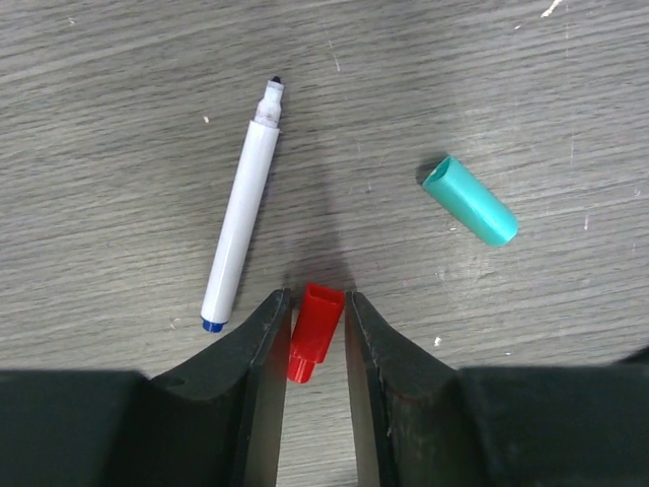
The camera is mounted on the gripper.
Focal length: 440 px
depth of point (365, 428)
Measure in metres. A rough figure will do.
0.07 meters
depth of point (422, 344)
Measure in metres. A rough figure will do.
0.16 meters
depth of point (176, 46)
Measure in metres. A rough figure will do.
0.13 meters
depth of point (111, 59)
Measure in metres. A rough figure will do.
0.13 meters
depth of point (78, 25)
Measure in metres. A rough figure will do.
0.13 meters
depth of point (80, 37)
Measure in metres. A rough figure will do.
0.13 meters
How far does point (111, 59) sit from point (80, 37) (metres)? A rough figure will do.
0.01 meters
